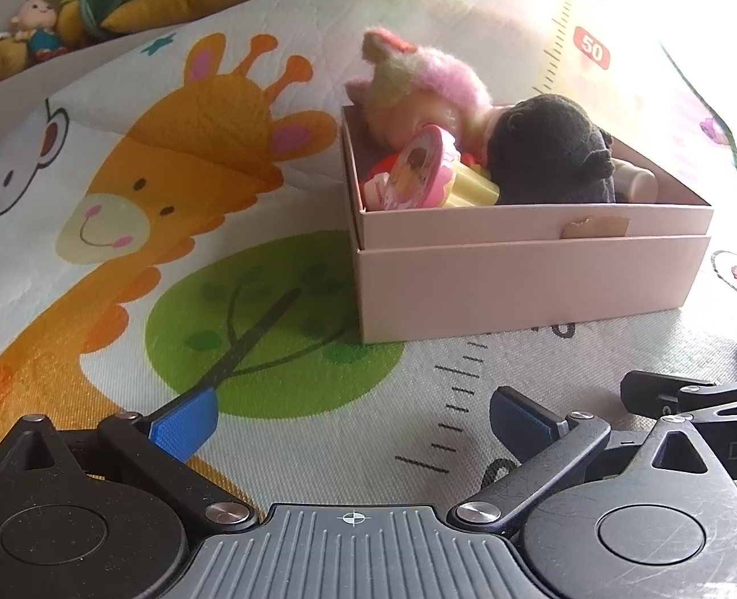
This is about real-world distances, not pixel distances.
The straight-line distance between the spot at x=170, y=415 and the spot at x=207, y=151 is 32.5 cm.
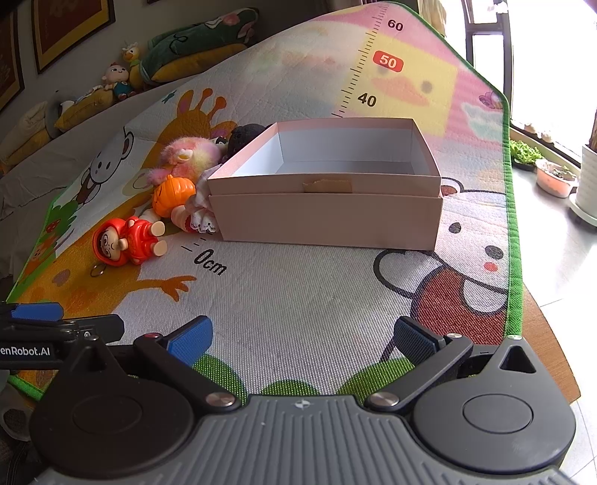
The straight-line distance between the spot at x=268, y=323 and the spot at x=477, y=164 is 35.6 cm.
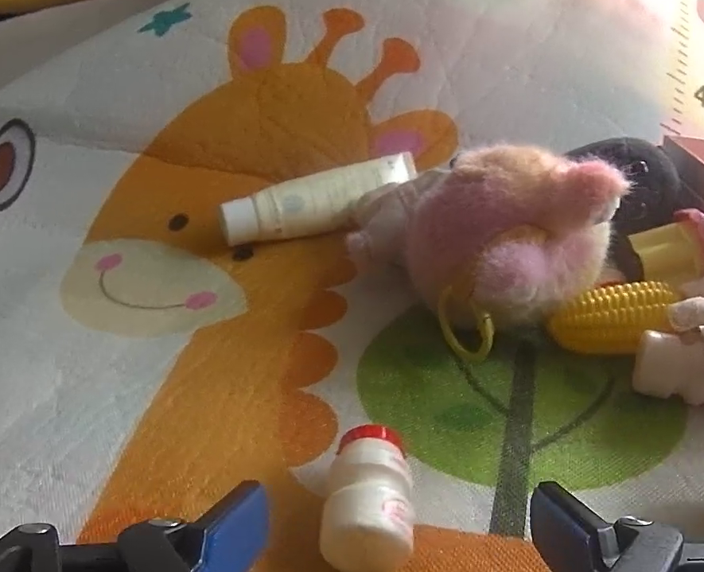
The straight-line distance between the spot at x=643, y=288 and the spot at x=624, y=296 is 1.2 cm.
